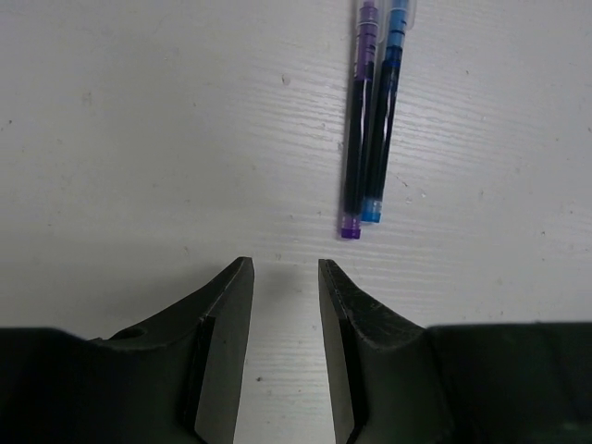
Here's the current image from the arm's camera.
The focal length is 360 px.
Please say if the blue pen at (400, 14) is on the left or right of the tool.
right
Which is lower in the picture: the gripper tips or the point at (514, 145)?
the gripper tips
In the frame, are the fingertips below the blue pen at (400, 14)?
yes
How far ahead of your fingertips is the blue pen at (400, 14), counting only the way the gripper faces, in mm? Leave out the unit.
109
